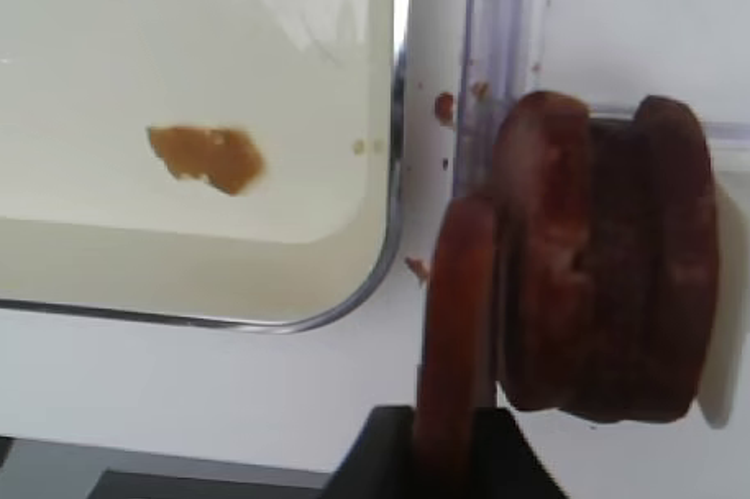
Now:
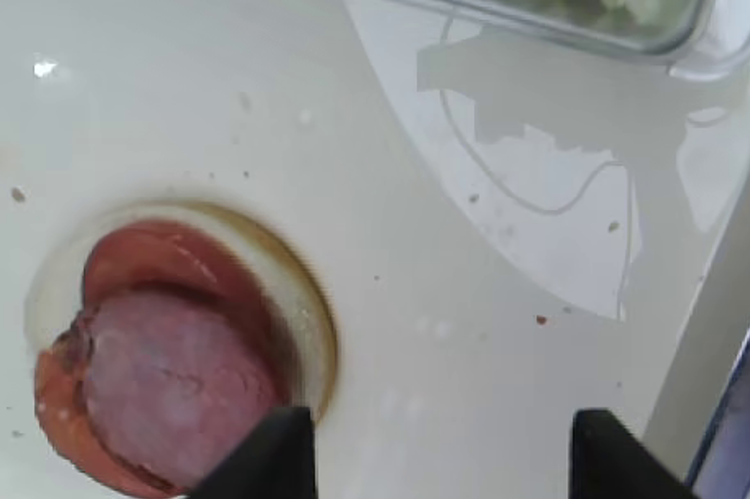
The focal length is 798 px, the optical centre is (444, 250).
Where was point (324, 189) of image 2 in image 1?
out of view
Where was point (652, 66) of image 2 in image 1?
out of view
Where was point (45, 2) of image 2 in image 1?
out of view
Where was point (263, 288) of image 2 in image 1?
out of view
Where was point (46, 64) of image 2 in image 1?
out of view
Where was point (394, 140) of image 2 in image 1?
out of view
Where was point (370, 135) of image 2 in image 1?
out of view
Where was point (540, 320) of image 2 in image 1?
out of view
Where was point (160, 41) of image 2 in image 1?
out of view
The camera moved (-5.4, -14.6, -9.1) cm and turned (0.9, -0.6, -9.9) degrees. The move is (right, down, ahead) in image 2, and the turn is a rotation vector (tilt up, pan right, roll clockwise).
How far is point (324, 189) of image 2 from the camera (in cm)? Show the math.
Match in image 1: out of view, so can't triangulate
Estimated depth: about 22.5 cm
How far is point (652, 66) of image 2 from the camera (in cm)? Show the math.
Match in image 1: out of view, so can't triangulate
Estimated depth: about 19.7 cm
